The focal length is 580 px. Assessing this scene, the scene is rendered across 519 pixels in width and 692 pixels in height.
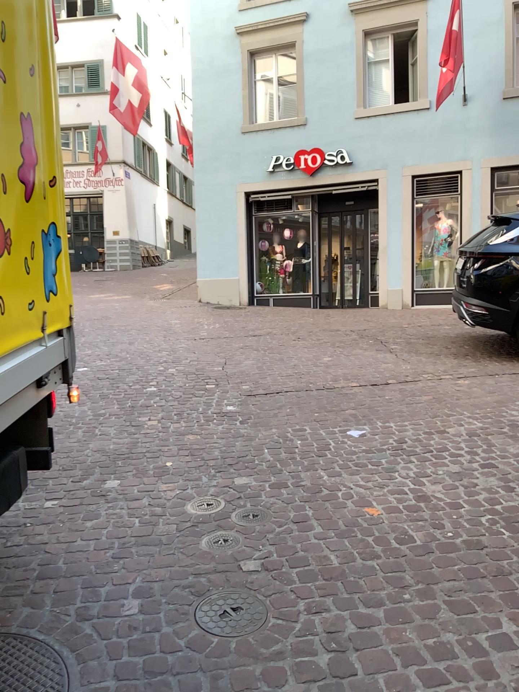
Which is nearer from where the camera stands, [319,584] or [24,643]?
[24,643]

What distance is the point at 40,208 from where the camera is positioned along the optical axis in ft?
7.50

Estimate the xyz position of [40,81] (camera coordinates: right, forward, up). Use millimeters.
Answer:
(-883, 2320, 1054)

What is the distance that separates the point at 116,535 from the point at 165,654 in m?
0.89

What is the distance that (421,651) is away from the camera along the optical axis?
6.34 ft

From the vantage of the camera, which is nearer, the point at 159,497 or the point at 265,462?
the point at 159,497

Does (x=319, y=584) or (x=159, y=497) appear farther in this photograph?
(x=159, y=497)

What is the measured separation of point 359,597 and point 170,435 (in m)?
2.24

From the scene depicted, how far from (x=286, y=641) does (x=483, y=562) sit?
0.98m

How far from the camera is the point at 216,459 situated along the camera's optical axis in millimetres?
3727

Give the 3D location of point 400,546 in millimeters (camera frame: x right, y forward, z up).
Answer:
(628, 2602, -909)

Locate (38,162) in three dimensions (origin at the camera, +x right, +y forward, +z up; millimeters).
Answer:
(-875, 2271, 714)

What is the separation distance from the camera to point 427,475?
336 cm

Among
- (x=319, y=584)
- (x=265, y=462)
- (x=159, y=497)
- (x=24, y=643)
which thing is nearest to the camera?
(x=24, y=643)

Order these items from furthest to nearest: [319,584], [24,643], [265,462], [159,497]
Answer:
1. [265,462]
2. [159,497]
3. [319,584]
4. [24,643]

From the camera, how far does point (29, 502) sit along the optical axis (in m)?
3.09

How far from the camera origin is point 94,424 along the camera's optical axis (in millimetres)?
4422

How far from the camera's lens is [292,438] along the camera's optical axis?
411 cm

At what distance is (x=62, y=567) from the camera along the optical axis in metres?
2.47

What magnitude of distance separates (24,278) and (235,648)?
151 centimetres

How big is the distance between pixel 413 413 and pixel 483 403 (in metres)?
0.64

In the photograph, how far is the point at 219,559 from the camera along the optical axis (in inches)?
99.6

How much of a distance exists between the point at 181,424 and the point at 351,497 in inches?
68.5
